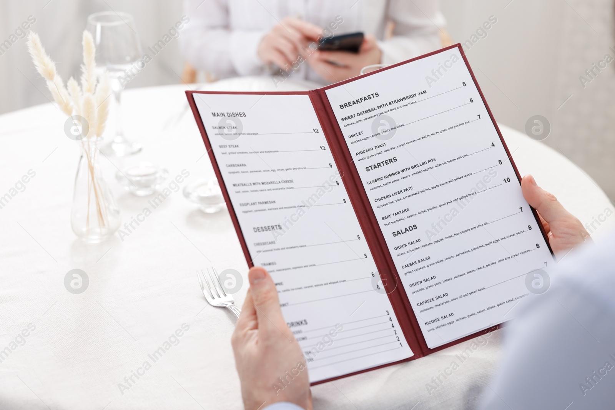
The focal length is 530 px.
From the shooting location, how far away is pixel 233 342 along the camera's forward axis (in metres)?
0.61

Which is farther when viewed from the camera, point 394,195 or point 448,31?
point 448,31

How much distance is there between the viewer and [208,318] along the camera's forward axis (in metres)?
0.72

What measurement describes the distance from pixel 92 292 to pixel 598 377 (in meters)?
0.63

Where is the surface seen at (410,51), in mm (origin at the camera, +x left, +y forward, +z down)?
(-319, 1630, -476)

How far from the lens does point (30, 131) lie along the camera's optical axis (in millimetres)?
1179

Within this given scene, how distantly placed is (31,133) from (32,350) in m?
0.67

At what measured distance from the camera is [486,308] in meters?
0.67

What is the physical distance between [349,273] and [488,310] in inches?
7.4

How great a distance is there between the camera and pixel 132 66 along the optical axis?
3.88ft

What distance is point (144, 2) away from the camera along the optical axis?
2.57 metres

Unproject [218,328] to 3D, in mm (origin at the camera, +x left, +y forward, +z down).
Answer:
(119, 702, 165)

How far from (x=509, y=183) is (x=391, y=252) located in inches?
7.8

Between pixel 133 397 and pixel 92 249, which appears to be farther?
pixel 92 249

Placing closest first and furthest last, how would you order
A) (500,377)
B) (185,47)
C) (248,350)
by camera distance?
(500,377), (248,350), (185,47)

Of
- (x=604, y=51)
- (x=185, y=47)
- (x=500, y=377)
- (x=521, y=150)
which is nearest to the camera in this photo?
(x=500, y=377)

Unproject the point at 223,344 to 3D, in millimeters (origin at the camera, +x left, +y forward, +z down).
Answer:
(109, 679, 179)

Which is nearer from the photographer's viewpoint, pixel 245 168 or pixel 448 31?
pixel 245 168

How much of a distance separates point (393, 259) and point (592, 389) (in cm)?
28

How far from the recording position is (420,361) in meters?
0.65

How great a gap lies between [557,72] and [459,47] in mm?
2153

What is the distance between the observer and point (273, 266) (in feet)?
2.02

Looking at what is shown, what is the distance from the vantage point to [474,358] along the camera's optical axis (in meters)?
0.66
